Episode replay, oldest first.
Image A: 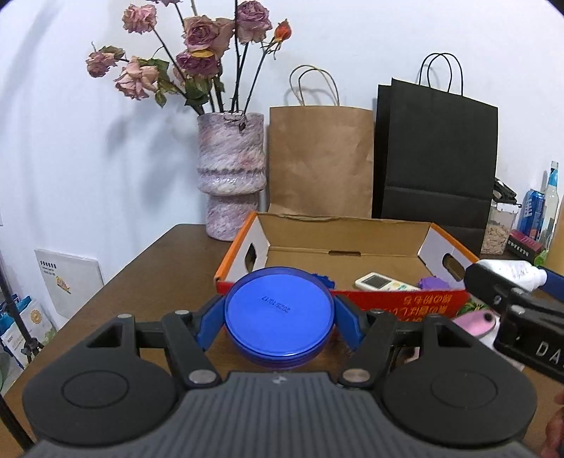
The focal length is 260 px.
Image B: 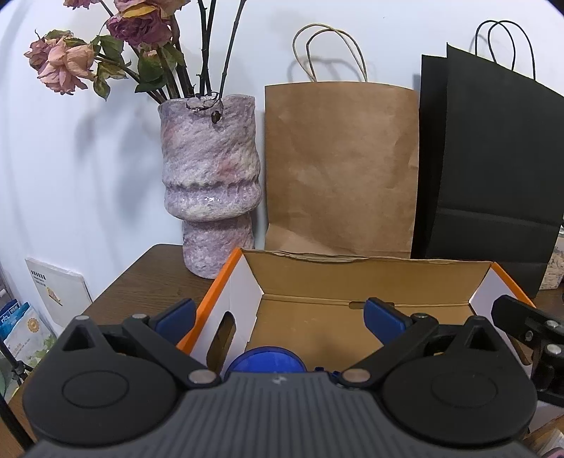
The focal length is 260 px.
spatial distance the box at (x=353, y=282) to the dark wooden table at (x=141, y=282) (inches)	11.5
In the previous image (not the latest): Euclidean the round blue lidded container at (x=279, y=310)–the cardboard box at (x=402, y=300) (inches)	5.8
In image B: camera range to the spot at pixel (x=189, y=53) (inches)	12.9
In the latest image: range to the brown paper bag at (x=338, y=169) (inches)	12.4
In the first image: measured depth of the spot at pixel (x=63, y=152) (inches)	22.7
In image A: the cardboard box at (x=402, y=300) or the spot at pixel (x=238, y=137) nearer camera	cardboard box at (x=402, y=300)
